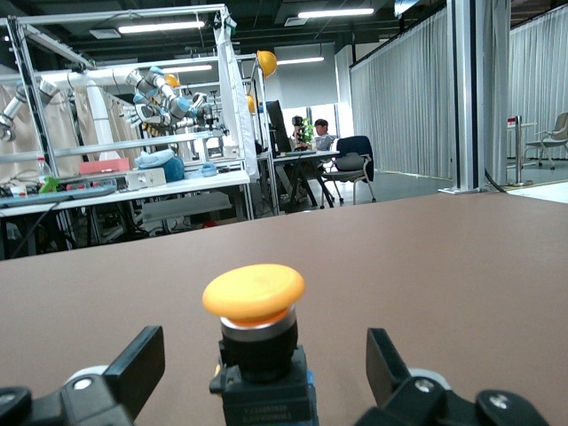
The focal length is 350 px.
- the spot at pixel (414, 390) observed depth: 102 mm.
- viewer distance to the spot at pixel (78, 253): 511 mm.
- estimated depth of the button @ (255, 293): 115 mm.
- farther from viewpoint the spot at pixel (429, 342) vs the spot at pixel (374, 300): The spot at pixel (374, 300).
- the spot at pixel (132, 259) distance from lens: 446 mm.
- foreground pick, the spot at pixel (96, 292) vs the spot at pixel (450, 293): The spot at pixel (450, 293).
